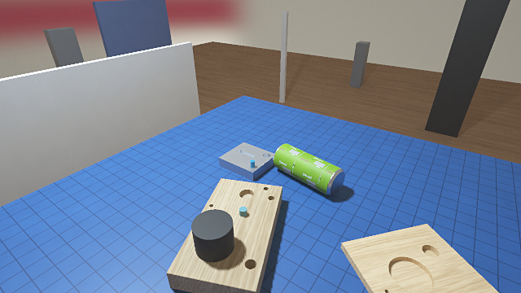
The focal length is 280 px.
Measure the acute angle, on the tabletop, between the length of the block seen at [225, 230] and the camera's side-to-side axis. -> About 77 degrees
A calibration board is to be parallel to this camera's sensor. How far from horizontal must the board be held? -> About 60 degrees
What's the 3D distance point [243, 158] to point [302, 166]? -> About 12.9 cm
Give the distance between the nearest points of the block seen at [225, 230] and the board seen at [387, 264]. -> About 9.9 cm
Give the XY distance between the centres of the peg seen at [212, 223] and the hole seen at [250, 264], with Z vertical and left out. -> About 5.6 cm
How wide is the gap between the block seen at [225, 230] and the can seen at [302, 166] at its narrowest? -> About 5.1 cm
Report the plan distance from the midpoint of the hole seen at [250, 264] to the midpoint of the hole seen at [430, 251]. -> About 24.8 cm
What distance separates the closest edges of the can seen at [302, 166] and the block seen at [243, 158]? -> About 1.0 cm
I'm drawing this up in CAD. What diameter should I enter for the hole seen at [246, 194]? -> About 2.4 cm
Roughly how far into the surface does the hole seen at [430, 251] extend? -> About 0.9 cm
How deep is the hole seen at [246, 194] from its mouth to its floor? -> About 0.9 cm
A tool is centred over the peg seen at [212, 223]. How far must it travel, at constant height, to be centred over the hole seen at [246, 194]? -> About 11.2 cm
